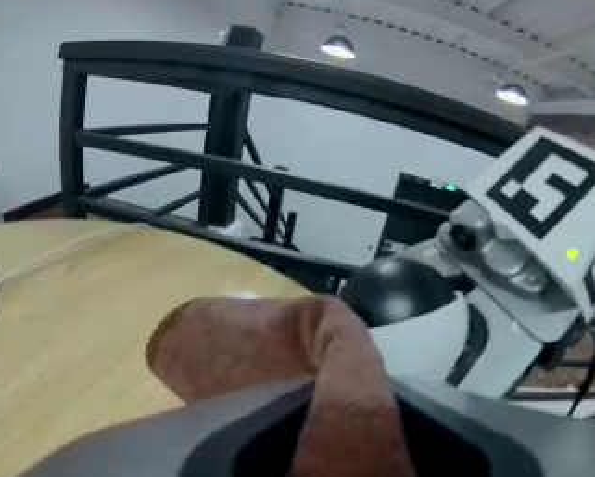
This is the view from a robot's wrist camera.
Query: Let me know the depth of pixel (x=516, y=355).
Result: Roughly 101 mm.
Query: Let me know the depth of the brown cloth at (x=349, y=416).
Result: Roughly 71 mm.
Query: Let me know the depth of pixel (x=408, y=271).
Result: Roughly 109 mm.
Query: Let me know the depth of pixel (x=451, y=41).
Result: Roughly 3225 mm.
